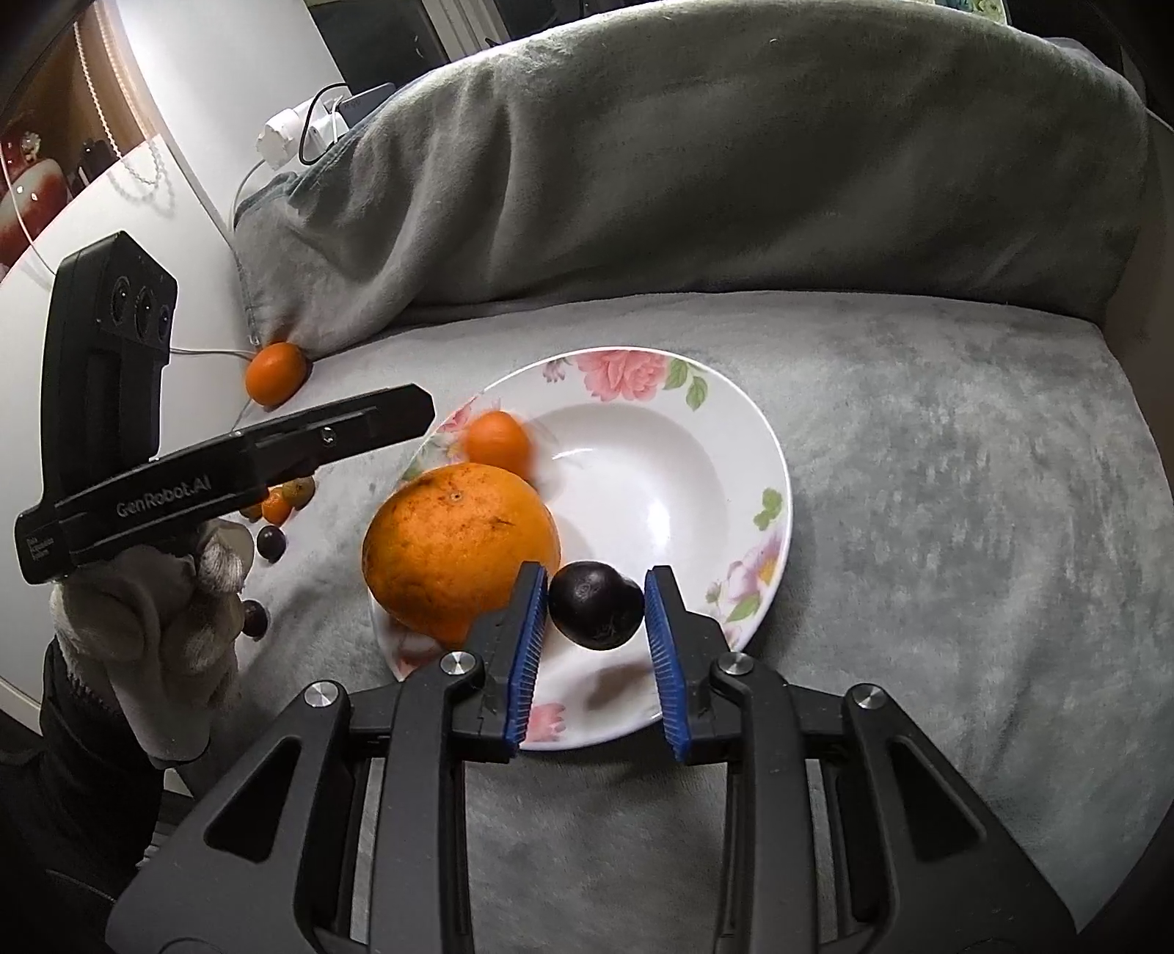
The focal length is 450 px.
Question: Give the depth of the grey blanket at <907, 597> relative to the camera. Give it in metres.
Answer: 0.130 metres

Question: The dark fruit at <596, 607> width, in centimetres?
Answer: 2.6 centimetres

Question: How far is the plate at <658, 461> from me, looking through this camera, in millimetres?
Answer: 197 millimetres

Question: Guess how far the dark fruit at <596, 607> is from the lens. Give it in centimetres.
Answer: 11.1 centimetres

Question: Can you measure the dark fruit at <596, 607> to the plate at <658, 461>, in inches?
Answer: 3.9 inches

